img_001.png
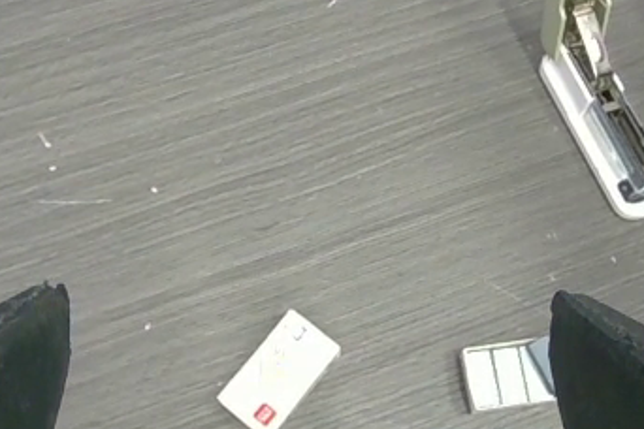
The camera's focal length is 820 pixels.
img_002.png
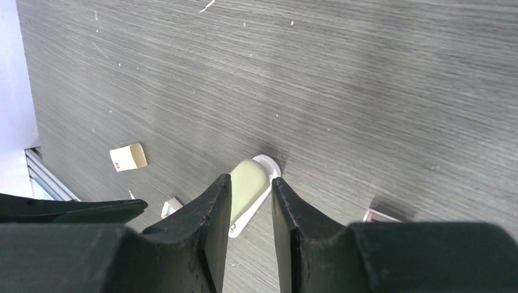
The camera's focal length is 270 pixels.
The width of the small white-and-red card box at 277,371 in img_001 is 1.2 in.
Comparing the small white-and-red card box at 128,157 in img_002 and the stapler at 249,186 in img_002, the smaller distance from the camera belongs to the stapler.
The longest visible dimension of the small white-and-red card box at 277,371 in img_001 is 2.1 in.
